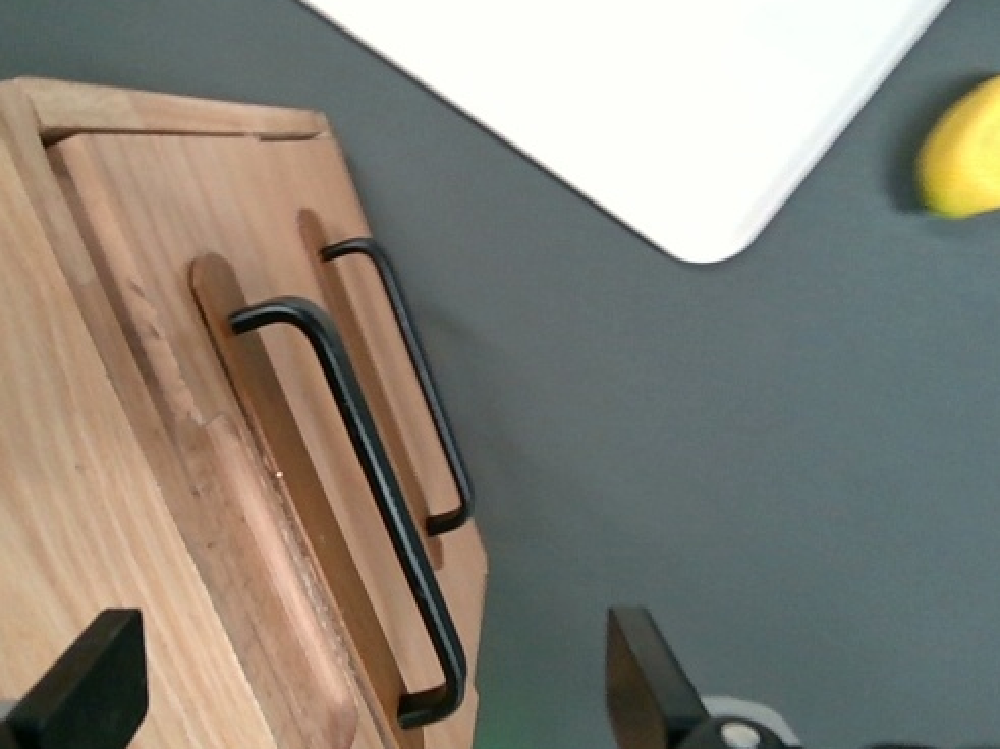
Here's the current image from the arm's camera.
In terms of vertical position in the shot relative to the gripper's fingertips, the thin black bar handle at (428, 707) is further down.
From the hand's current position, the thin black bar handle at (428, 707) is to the right.
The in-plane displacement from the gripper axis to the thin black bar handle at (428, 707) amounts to 1.3 cm to the right and 9.6 cm down.
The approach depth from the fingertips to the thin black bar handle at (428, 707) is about 12.5 cm.
